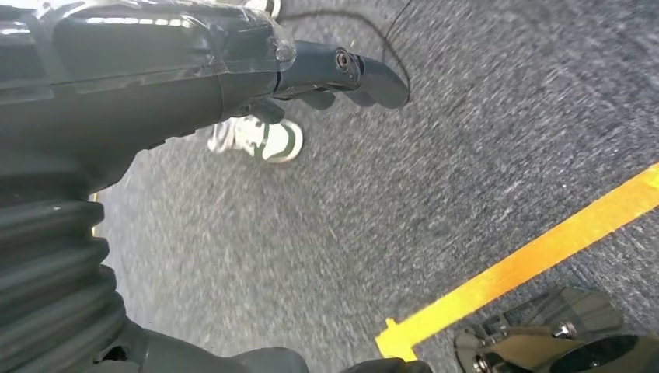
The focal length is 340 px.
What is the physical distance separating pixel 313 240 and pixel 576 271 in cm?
38.9

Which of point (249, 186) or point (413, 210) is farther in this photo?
point (249, 186)

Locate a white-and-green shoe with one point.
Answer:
(260,138)

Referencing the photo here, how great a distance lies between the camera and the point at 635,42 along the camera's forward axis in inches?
15.39

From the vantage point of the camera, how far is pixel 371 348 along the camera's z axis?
530mm

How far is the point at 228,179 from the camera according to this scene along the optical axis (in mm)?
752

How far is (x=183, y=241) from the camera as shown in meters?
0.820

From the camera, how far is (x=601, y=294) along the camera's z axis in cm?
38.3

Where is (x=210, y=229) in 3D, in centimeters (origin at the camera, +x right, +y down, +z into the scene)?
(-27.6, 9.2, 76.8)

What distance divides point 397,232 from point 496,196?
0.153 m

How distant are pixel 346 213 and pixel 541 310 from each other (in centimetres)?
30.7

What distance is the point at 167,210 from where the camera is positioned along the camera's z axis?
87.0cm

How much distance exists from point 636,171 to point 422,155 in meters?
0.252

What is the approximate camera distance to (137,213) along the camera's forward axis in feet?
3.116

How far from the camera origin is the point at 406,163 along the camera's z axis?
20.83 inches

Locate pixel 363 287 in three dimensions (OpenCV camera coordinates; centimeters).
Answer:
(5.4, 15.9, 54.7)

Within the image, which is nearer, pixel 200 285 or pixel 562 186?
pixel 562 186
